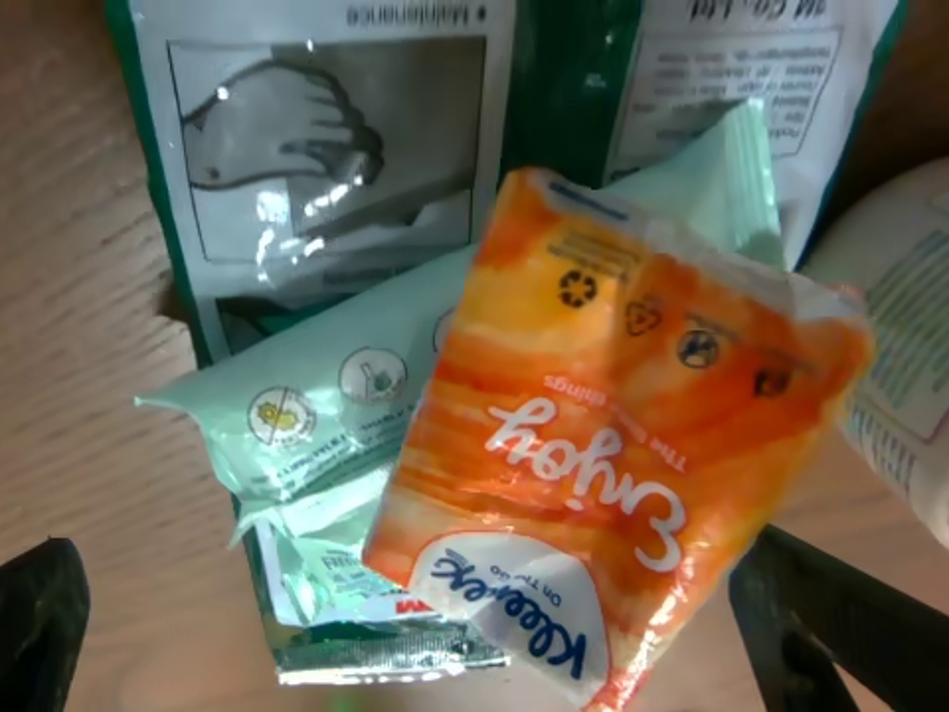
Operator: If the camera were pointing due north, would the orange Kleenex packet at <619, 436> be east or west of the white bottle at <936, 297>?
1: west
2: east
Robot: 1
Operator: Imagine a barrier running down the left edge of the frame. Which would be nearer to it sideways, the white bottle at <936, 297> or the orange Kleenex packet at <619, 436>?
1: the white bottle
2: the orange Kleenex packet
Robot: 2
